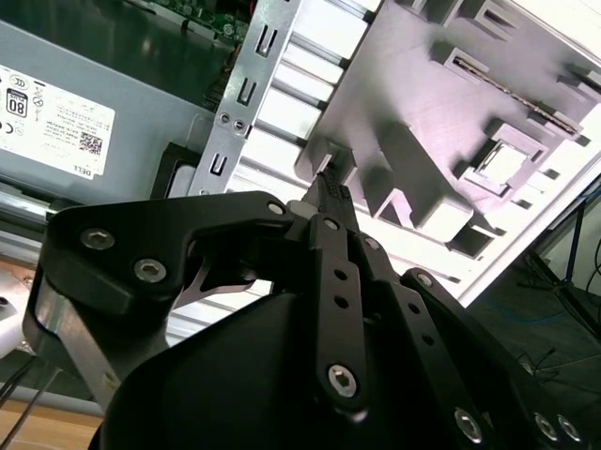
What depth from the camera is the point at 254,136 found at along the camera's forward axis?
349mm

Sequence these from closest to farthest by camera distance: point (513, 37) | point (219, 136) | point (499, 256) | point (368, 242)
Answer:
point (368, 242)
point (219, 136)
point (513, 37)
point (499, 256)

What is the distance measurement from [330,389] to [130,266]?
45 millimetres

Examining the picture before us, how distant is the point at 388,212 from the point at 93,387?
12.69 inches

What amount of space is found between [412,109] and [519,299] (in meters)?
1.68

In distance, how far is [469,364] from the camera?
0.10 meters

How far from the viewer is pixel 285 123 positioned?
1.127 ft

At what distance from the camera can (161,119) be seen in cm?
17.8

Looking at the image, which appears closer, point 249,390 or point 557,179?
point 249,390

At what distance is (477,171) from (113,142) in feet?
1.03

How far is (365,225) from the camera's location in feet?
1.35

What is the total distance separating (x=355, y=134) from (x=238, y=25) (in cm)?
13.5

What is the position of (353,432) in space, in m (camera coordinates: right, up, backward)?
(0.009, -0.036, -0.063)

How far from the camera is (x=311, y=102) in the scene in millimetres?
334

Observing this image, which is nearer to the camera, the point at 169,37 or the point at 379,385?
the point at 379,385

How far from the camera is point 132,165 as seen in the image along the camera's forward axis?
19.0cm

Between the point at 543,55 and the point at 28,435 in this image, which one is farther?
the point at 28,435

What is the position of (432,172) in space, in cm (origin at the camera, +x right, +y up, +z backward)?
(9.3, 3.5, -25.9)

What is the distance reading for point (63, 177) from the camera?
19.3 cm

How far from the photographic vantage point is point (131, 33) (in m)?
0.28

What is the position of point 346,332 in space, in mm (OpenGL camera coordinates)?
(10, -23, -78)

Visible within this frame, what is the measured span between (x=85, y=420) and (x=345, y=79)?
913 mm

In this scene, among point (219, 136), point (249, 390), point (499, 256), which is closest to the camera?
point (249, 390)
